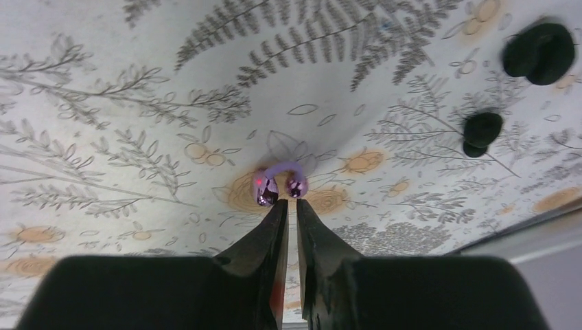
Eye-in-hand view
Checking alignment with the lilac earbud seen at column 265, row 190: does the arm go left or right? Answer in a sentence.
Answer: To reach the lilac earbud seen at column 265, row 190, the hand has to go left.
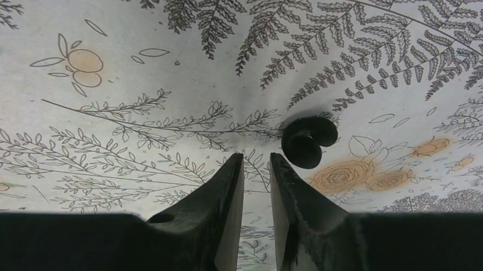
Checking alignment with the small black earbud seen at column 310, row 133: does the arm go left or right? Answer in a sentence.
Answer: To reach the small black earbud seen at column 310, row 133, the hand has to go right.
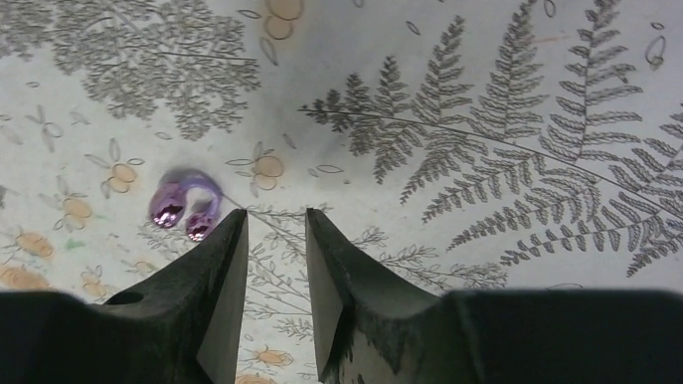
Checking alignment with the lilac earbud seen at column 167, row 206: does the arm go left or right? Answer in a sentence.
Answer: To reach the lilac earbud seen at column 167, row 206, the hand has to go left.
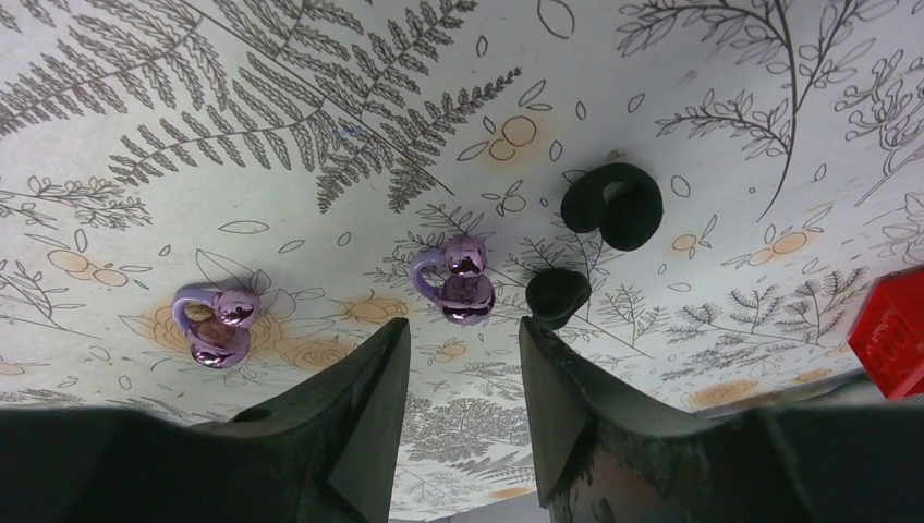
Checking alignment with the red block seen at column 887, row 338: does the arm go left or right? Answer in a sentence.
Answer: To reach the red block seen at column 887, row 338, the hand has to go right.
